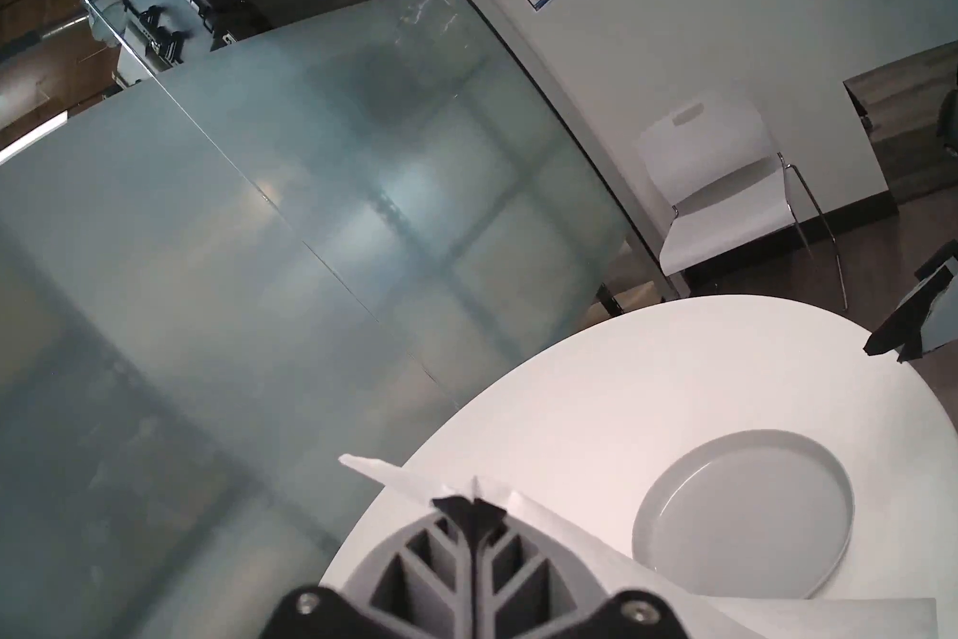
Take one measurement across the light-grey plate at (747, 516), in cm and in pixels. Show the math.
True span ≈ 17.7 cm
Edge pixels: (640, 507), (852, 518)
Apparent span = √((852 - 640)² + (518 - 507)²) = 212 px
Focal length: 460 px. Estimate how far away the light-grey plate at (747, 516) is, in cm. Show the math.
Depth = focal length × true span / apparent span = 460 × 17.7 / 212 = 38.4 cm
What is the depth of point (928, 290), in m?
0.233
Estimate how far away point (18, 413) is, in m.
0.650
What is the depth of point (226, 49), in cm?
98.1
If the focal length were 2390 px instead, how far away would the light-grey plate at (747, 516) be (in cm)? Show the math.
Depth = focal length × true span / apparent span = 2390 × 17.7 / 212 = 199.5 cm
